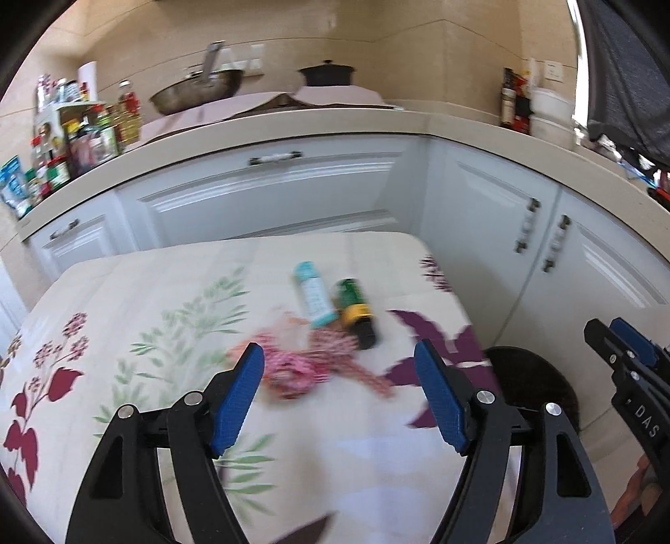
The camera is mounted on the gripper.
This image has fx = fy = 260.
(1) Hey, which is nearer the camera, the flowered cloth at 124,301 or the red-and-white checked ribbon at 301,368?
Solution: the red-and-white checked ribbon
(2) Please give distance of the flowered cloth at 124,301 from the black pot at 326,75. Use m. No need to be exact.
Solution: 0.81 m
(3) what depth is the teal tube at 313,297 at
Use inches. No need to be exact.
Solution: 10 in
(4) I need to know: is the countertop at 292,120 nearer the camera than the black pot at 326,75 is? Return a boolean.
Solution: true
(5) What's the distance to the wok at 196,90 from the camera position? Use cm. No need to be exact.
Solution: 47 cm
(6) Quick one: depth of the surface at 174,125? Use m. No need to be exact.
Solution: 0.47 m
